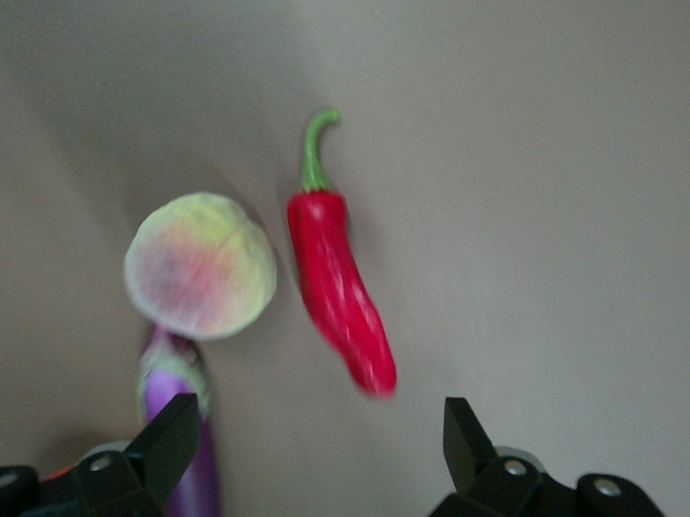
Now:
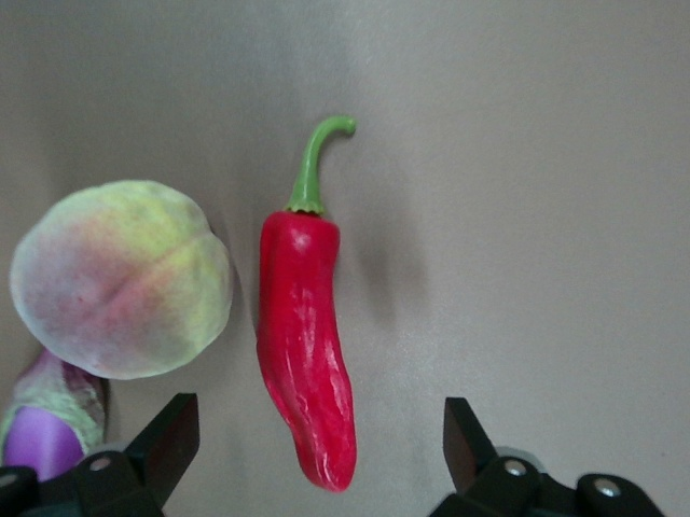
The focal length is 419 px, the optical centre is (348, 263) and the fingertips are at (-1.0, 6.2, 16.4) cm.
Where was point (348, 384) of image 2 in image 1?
[376, 311]
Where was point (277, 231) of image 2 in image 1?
[298, 209]
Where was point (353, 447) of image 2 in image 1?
[390, 358]
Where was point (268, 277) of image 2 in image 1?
[299, 244]
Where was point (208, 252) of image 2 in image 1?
[252, 234]
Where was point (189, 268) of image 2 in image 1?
[242, 247]
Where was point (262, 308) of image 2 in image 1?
[299, 267]
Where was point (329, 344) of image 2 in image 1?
[355, 285]
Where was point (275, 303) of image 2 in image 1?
[308, 261]
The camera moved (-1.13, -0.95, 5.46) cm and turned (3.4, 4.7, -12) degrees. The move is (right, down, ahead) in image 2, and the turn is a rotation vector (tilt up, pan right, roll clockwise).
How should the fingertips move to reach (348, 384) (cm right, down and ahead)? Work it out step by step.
Same point in image 1: (376, 311)
Lens distortion: small
Corrected for the turn = (376, 311) rotated by (-3.4, -4.7, 12) degrees = (329, 337)
Shift in y = 337 - 384 = -47 px
Pixels from centre = 337 - 263 = 74 px
Depth = (focal length · move down - pixels from centre · move ahead) / shift = (419 · (-0.95) - 74 · 5.46) / (-47) = (-398.05 - 404.04) / (-47) = -802.09 / (-47) = 17.1 cm
Right of the camera = (x - centre x) · depth / focal length = (348 - 348) · 17.1 / 419 = 0.0 cm
Down from the camera = (y - centre y) · depth / focal length = (384 - 263) · 17.1 / 419 = 4.9 cm
Offset = (right, down, depth) - fingertips = (0.0, 4.9, 17.1) - (-1.0, 6.2, 16.4) = (1.0, -1.3, 0.7) cm
Is that point where the fingertips would close? maybe
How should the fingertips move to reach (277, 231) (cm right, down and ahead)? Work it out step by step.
Same point in image 1: (298, 209)
Lens distortion: small
Corrected for the turn = (298, 209) rotated by (-3.4, -4.7, 12) degrees = (273, 221)
Shift in y = 221 - 231 = -10 px
Pixels from centre = 221 - 263 = -42 px
Depth = (focal length · move down - pixels from centre · move ahead) / shift = (419 · (-0.95) - (-42) · 5.46) / (-10) = (-398.05 - (-229.32)) / (-10) = -168.73 / (-10) = 16.9 cm
Right of the camera = (x - centre x) · depth / focal length = (277 - 348) · 16.9 / 419 = -2.9 cm
Down from the camera = (y - centre y) · depth / focal length = (231 - 263) · 16.9 / 419 = -1.3 cm
Offset = (right, down, depth) - fingertips = (-2.9, -1.3, 16.9) - (-1.0, 6.2, 16.4) = (-1.9, -7.5, 0.5) cm
Is that point where the fingertips would close? no
